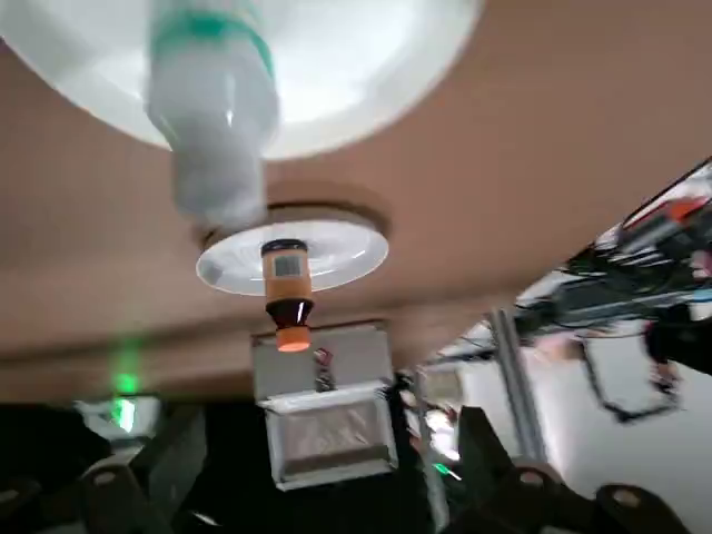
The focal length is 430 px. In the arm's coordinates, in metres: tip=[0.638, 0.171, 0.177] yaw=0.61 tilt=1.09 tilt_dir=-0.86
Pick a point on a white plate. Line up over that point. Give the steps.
White plate: pixel (357, 61)
Where the gripper would land: (280, 76)
Offset right in the picture ≈ 0.039 m
Offset up in the picture ≈ 0.003 m
Picture right, in the arm's axes = (cos(yaw), sin(yaw)) = (cos(0.61), sin(0.61)) = (0.820, 0.573)
Picture up, in the arm's axes = (-sin(yaw), cos(yaw)) = (-0.573, 0.820)
Move = offset right * picture right + offset up * picture up = 0.039 * (0.820, 0.573) + 0.003 * (-0.573, 0.820) = (0.030, 0.025) m
Goal = tip + move = (0.638, 0.171) + (0.030, 0.025) = (0.668, 0.196) m
Distance to move = sqrt(0.030^2 + 0.025^2) = 0.039 m
Already lined up (within 0.02 m)? 0.039 >= 0.02, so no
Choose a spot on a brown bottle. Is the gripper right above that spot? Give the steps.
Brown bottle: pixel (285, 258)
Where the gripper would land: (280, 76)
Offset right in the picture ≈ -0.034 m
Offset up in the picture ≈ -0.201 m
Picture right, in the arm's axes = (cos(yaw), sin(yaw)) = (cos(0.61), sin(0.61)) = (0.820, 0.573)
Picture up, in the arm's axes = (-sin(yaw), cos(yaw)) = (-0.573, 0.820)
Move = offset right * picture right + offset up * picture up = -0.034 * (0.820, 0.573) + (-0.201) * (-0.573, 0.820) = (0.087, -0.184) m
Goal = tip + move = (0.638, 0.171) + (0.087, -0.184) = (0.725, -0.013) m
Distance to move = sqrt(0.087^2 + (-0.184)^2) = 0.204 m
Lined up (within 0.02 m)? 0.204 >= 0.02, so no
